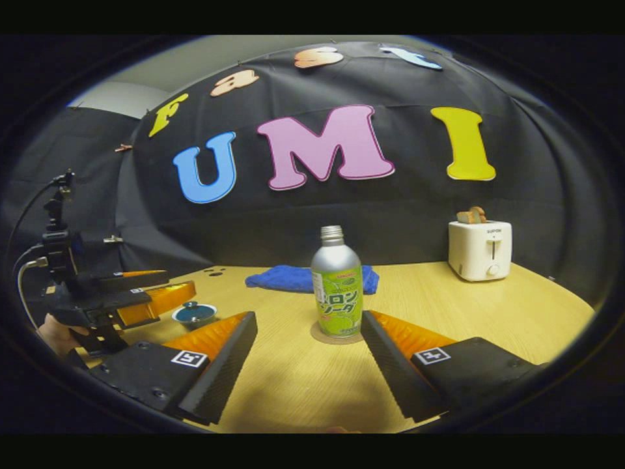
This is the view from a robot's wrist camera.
At what distance from the camera does the round cork coaster located at <323, 337> appear (cm)? A rough figure will do. Return JSON.
Answer: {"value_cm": 26}
How far off is the spot at pixel <245, 246> from whoever took this picture (cm)? A rough figure will do. Return JSON.
Answer: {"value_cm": 68}
Need depth of the spot at pixel <417, 278> from the camera. Answer in cm. A rough figure will do. Return JSON.
Answer: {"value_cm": 45}
Kindly provide the distance between the round cork coaster located at <323, 337> and the spot at pixel <245, 246>. Answer in cm. A rough figure will do. Return JSON.
Answer: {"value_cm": 51}
Is the spot at pixel <203, 196> nearer to the point the photo was taken from than the spot at pixel <284, 163>? Return JSON.
Answer: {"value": false}
closest to cam between the spot at pixel <464, 249> and the spot at pixel <239, 143>? Return JSON.
Answer: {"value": "spot at pixel <464, 249>"}
Please tell me the depth of the spot at pixel <378, 245> as seen from the camera. Answer in cm. A rough figure will do. Return JSON.
Answer: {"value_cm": 58}
